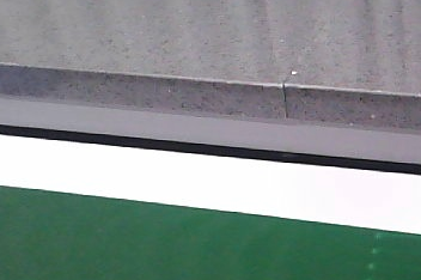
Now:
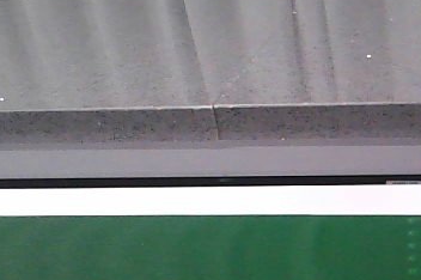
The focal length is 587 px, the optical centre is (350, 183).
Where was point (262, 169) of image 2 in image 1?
[326, 149]
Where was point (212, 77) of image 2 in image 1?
[282, 46]
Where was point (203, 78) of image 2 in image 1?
[274, 47]
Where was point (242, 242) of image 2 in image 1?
[307, 254]
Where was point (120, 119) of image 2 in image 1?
[189, 88]
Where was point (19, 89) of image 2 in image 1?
[91, 43]
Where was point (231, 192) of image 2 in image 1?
[294, 170]
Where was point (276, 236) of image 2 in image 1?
[342, 251]
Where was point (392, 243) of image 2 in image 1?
out of view
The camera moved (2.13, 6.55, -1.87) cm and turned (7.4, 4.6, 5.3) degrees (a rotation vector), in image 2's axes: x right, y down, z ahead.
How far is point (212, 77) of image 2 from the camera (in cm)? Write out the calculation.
Same point in image 1: (282, 46)
Lens distortion: small
Corrected for the turn = (282, 46) rotated by (-7.4, -4.6, -5.3) degrees = (227, 132)
Disparity in y = 132 - 77 = 55 px
Pixels from centre = 132 - 183 = -51 px
Depth = (focal length * move down - pixels from centre * move ahead) / disparity = (587 * 6.55 - (-51) * (-1.87)) / 55 = (3844.85 - 95.37) / 55 = 3749.48 / 55 = 68.2 cm
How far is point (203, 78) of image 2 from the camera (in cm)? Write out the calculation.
Same point in image 1: (274, 47)
Lens distortion: small
Corrected for the turn = (274, 47) rotated by (-7.4, -4.6, -5.3) degrees = (219, 133)
Disparity in y = 133 - 78 = 55 px
Pixels from centre = 133 - 183 = -50 px
Depth = (focal length * move down - pixels from centre * move ahead) / disparity = (587 * 6.55 - (-50) * (-1.87)) / 55 = (3844.85 - 93.5) / 55 = 3751.35 / 55 = 68.2 cm
